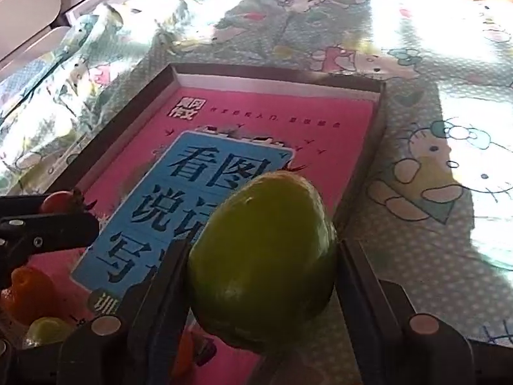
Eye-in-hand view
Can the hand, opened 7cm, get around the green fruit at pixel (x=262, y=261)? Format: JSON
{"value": true}
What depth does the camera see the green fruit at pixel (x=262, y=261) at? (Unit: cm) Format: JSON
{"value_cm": 9.2}
